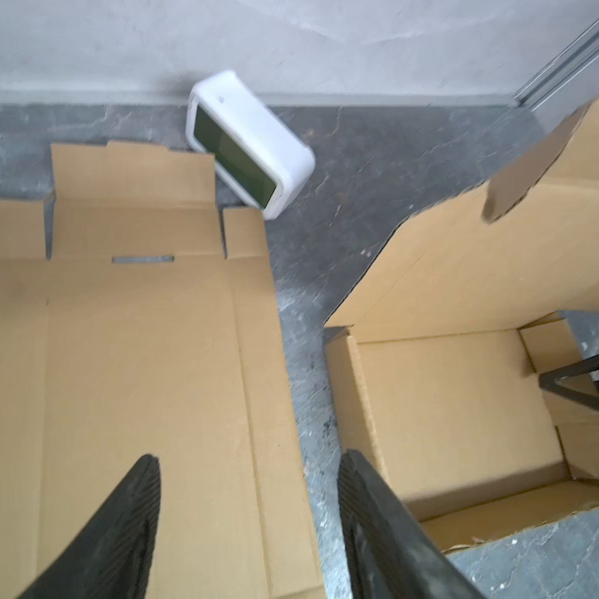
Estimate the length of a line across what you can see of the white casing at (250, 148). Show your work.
True size ≈ 13.4 cm
Edges: (192, 89), (297, 195)
Size in pixels = √((297 − 192)² + (195 − 89)²) = 149 px
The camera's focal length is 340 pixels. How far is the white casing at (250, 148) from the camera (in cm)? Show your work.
Distance = focal length × true size ÷ size in pixels = 340 × 13.4 ÷ 149 = 30.6 cm
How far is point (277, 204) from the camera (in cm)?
33.7
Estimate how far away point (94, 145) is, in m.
0.351
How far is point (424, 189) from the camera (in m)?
0.466
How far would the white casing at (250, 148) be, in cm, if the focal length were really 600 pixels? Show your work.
Distance = focal length × true size ÷ size in pixels = 600 × 13.4 ÷ 149 = 54.0 cm
